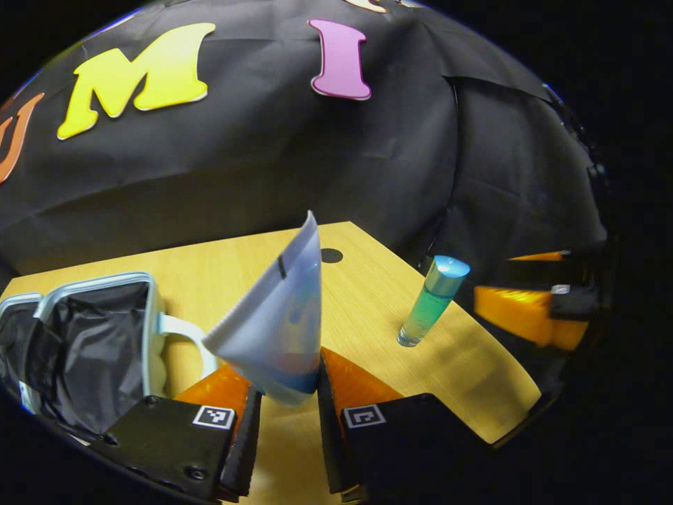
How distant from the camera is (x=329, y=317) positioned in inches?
11.04

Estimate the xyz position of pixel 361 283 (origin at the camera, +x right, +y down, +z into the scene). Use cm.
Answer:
(4.1, 5.6, 35.0)

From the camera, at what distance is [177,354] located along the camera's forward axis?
184 millimetres

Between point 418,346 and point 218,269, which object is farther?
point 218,269

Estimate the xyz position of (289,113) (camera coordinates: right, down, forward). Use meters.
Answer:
(-0.075, -0.307, 0.348)

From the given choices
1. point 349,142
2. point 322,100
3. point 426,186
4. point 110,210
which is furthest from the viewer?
point 426,186

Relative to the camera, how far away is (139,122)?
0.674 ft

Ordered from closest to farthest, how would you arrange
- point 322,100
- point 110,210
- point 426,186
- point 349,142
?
point 110,210
point 322,100
point 349,142
point 426,186

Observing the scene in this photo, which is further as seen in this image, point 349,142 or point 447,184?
point 447,184

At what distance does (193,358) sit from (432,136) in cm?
76.9

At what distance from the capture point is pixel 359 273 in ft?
1.22

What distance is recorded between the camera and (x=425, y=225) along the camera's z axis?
68.8 centimetres

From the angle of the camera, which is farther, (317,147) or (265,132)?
(317,147)

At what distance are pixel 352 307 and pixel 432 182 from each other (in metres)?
0.53

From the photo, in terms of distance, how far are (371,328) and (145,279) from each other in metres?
0.30

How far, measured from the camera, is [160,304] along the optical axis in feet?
0.67

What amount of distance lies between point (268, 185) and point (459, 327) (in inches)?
17.41

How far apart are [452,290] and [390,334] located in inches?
4.61

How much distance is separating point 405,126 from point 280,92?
0.33 m

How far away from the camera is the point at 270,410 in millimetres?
155

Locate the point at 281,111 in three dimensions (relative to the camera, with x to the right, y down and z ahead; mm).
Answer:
(-90, -309, 338)

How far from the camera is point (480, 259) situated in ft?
2.05

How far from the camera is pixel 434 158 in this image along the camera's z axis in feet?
1.88
